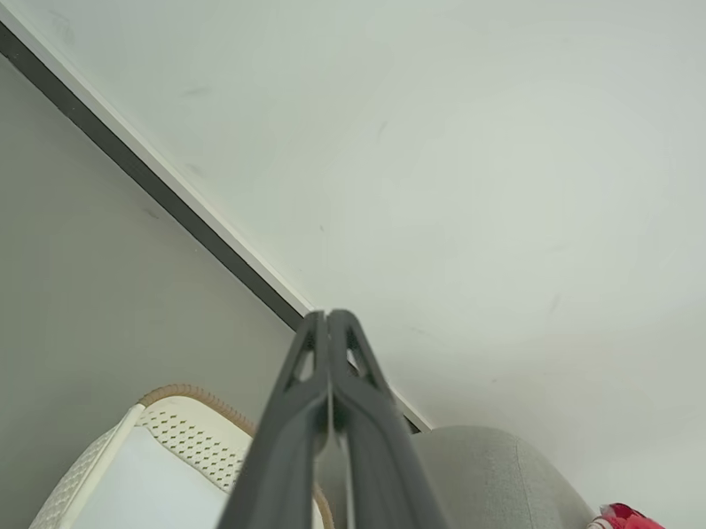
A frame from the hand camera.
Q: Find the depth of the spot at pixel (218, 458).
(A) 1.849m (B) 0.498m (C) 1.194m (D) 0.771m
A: B
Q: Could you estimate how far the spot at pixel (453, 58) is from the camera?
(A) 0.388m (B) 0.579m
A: B
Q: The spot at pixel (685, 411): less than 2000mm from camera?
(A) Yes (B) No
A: A
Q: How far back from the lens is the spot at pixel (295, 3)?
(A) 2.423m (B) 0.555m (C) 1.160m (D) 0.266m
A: B
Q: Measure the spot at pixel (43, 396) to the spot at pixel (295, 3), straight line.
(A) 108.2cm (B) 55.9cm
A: B
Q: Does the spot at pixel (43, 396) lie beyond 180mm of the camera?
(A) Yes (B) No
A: A
